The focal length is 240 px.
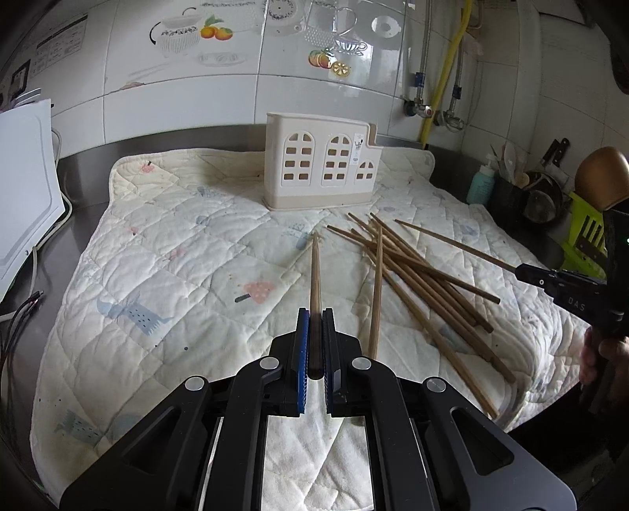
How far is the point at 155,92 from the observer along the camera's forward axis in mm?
305

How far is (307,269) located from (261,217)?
125mm

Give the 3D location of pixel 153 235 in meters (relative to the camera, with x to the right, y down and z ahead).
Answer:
(-0.214, -0.025, 0.264)

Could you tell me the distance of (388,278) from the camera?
0.815 feet

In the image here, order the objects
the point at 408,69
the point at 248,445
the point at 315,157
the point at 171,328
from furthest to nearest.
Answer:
1. the point at 408,69
2. the point at 315,157
3. the point at 171,328
4. the point at 248,445

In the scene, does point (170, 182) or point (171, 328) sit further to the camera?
point (170, 182)

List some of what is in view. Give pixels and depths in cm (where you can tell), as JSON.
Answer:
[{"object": "wooden chopstick", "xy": [315, 271]}, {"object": "quilted mat", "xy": [177, 244], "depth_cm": 25.6}, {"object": "cream utensil holder", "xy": [320, 161], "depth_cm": 33.5}]

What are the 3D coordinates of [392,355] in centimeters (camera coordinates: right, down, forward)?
(6.0, 8.0, 17.4)

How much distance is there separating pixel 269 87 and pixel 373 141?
0.24 meters

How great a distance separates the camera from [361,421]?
0.13 metres

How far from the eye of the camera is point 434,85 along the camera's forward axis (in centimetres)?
48.9

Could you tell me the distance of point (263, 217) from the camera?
33.1 centimetres

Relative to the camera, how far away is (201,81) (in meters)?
0.34

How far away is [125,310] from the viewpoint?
0.16 meters

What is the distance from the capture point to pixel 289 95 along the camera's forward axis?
1.371ft

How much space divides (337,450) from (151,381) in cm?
13.2

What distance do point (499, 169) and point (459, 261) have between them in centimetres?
42.3

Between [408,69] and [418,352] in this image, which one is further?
[408,69]
